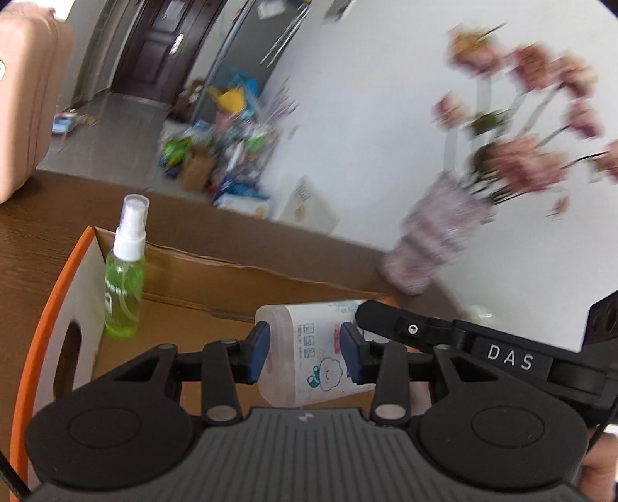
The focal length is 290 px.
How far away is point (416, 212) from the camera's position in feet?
1.74

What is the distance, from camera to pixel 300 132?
5.284 feet

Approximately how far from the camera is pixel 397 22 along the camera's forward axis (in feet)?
3.29

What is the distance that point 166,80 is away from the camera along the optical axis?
3.29 meters

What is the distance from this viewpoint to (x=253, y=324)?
30.2 centimetres

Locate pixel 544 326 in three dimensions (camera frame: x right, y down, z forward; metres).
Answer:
(0.522, 0.150, 0.462)

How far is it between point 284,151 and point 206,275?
5.317 feet

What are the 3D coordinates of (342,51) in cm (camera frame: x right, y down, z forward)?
(21.1, -123.5, 139.0)

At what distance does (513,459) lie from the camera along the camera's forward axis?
0.04 meters

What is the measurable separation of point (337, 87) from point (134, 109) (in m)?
3.07

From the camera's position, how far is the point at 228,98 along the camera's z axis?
209.9 centimetres

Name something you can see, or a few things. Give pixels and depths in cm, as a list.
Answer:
- white bottle (309, 359): 14.1 cm
- cardboard box (201, 282): 26.0 cm

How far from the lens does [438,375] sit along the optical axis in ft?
0.27

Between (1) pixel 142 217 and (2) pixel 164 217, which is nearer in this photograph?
(1) pixel 142 217

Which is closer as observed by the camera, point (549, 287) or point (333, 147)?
point (549, 287)

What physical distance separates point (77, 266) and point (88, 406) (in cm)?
16.6

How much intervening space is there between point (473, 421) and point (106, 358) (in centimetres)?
24.6

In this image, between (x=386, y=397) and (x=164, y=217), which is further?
(x=164, y=217)
